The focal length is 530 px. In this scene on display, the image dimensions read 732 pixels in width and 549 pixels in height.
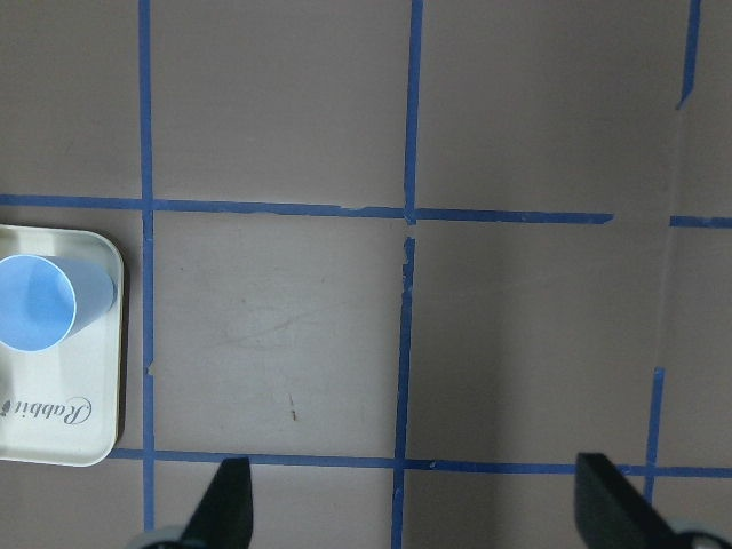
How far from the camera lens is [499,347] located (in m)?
0.495

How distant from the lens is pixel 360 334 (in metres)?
0.495

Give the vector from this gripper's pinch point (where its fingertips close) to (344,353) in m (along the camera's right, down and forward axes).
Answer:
(-0.035, 0.015, 0.336)

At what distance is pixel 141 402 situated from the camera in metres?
0.503

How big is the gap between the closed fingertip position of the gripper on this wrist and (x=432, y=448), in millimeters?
365

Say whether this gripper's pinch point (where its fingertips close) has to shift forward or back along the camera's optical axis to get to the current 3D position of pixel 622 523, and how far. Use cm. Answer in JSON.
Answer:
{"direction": "back", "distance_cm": 4.3}

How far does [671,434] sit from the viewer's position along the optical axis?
503 millimetres

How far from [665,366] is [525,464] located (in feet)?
0.525

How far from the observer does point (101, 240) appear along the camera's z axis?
0.478 meters

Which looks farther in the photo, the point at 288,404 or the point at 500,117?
the point at 288,404

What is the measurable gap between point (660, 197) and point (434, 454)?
0.316 m

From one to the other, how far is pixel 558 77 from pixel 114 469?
550 mm

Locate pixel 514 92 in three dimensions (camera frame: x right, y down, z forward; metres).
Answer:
(0.128, -0.163, 0.469)

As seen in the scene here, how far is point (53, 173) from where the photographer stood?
18.90 inches

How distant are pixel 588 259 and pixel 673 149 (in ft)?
0.400

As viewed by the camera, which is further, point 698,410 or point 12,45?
point 698,410

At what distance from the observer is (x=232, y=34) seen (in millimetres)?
466

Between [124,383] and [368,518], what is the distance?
0.267 m

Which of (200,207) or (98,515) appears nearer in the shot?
(200,207)

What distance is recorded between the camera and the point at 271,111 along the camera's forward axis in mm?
473

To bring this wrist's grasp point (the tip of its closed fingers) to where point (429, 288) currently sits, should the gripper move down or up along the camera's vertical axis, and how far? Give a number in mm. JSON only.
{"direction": "up", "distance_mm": 46}

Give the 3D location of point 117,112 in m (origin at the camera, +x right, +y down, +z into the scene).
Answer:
(-0.225, -0.147, 0.474)

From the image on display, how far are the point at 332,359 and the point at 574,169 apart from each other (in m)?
0.281

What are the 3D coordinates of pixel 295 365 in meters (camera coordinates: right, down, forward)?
(-0.069, 0.083, 0.498)

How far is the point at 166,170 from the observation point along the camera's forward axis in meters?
0.479
